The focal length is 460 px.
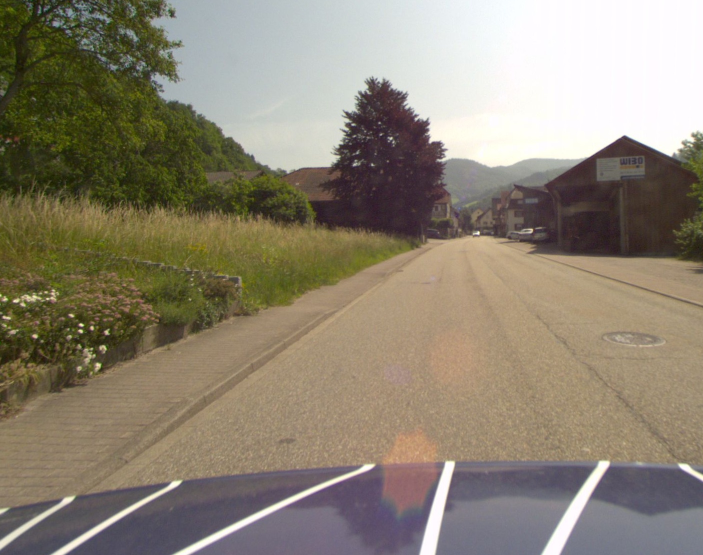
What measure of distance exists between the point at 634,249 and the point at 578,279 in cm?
1702

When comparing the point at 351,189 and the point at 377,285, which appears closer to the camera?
the point at 377,285

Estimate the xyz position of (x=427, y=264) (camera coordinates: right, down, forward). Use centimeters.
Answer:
(365, -57, 2099)

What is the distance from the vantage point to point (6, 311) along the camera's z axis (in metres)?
6.12

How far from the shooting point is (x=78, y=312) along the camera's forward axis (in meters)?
5.96

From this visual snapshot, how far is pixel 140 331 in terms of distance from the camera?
5.94 meters

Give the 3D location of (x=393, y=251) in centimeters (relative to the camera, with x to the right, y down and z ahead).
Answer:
(267, -154, 2665)

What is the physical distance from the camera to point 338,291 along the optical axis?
41.8 feet

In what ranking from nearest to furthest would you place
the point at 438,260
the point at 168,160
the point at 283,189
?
1. the point at 438,260
2. the point at 168,160
3. the point at 283,189

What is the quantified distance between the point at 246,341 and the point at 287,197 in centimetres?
3490

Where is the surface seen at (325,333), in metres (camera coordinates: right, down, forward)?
(-0.33, 0.91, 8.02)

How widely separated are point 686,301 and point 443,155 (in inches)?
1204

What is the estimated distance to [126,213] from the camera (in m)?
22.4

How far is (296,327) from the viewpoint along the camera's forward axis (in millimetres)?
8148

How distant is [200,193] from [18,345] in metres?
24.0

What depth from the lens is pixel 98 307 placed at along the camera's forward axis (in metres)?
6.39

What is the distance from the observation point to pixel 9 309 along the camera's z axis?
627 centimetres

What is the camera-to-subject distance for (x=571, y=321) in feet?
24.6

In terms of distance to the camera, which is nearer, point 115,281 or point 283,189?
point 115,281

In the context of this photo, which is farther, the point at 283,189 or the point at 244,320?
the point at 283,189

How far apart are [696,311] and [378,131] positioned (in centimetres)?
3304

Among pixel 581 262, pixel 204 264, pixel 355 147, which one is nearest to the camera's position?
pixel 204 264

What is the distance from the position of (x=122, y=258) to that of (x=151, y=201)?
13.7 m
